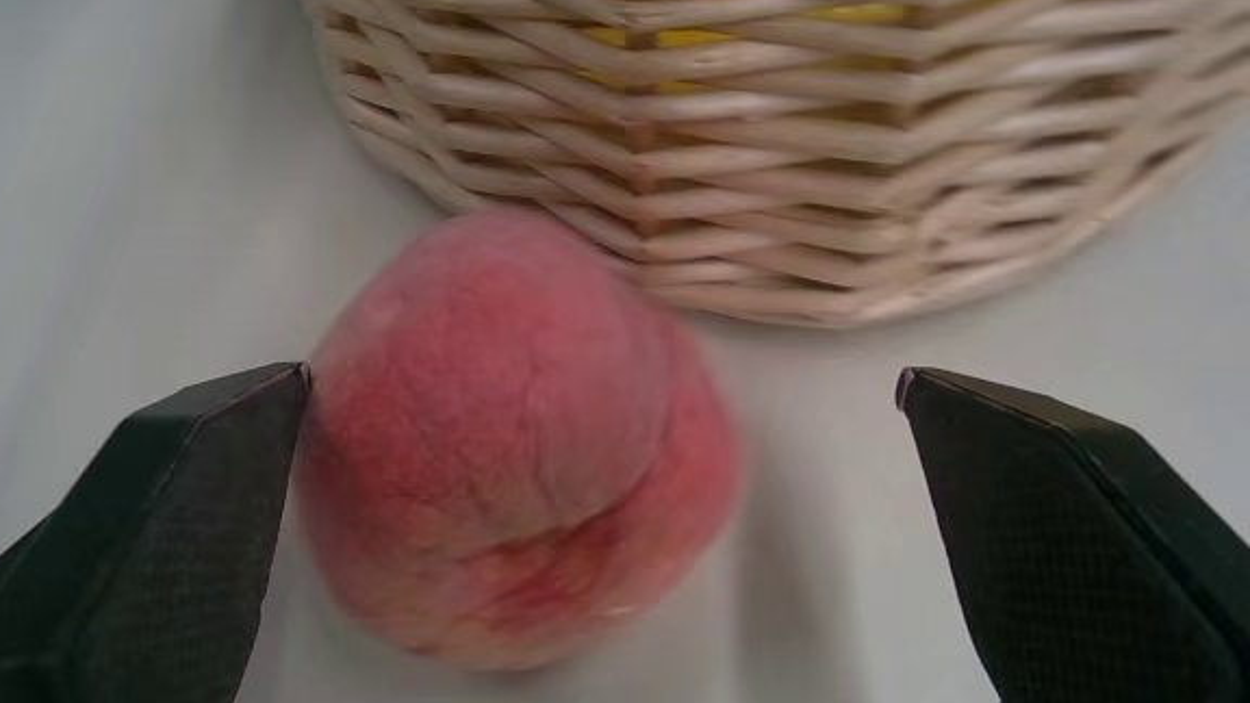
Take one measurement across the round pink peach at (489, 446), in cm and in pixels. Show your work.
Physical span ≈ 5.6 cm
Edges: (342, 315), (660, 598)
Span in the image = √((660 - 342)² + (598 - 315)²) = 426 px
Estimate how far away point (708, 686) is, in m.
0.126
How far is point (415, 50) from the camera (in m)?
0.147
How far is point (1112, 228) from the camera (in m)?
0.156
